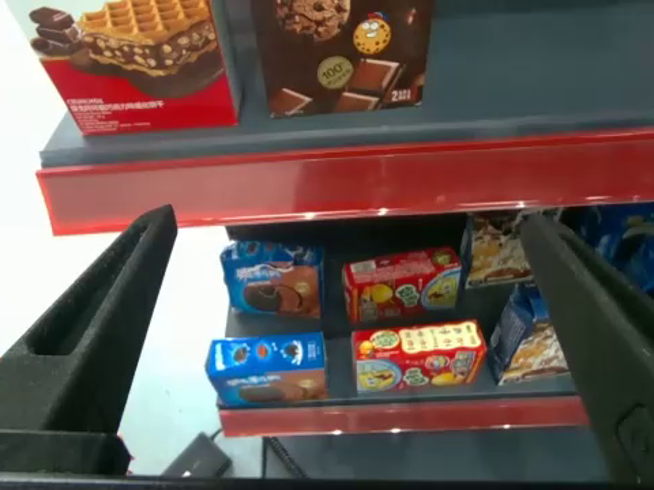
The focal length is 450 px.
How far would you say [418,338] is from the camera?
0.494 metres

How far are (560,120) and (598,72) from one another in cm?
5.6

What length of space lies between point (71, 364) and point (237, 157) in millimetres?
179

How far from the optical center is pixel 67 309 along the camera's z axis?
86mm

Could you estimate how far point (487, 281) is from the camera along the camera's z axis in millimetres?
614

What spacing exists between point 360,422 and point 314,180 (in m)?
0.390

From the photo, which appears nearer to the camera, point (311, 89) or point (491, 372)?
point (311, 89)

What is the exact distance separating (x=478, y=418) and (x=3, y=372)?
555 millimetres

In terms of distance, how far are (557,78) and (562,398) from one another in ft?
1.318

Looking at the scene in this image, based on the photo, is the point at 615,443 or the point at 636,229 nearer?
the point at 615,443

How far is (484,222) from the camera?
1.793 ft

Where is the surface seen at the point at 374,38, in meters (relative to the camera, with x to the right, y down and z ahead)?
(0.023, -0.104, 0.225)

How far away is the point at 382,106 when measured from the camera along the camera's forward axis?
0.832ft

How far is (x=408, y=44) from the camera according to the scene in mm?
229

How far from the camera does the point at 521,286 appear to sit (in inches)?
18.26

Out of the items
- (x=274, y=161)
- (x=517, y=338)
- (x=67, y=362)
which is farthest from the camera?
(x=517, y=338)

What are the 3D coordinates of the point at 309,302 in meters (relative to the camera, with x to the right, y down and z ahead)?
(-0.023, 0.077, 0.590)

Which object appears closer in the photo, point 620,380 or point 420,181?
point 620,380

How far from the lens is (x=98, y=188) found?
245mm

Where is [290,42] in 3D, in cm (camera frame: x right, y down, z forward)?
(-1.8, -10.1, 22.3)

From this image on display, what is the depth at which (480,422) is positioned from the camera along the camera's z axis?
1.794ft

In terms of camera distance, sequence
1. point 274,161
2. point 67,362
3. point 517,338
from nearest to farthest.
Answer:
point 67,362, point 274,161, point 517,338

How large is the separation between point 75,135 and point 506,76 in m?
0.257
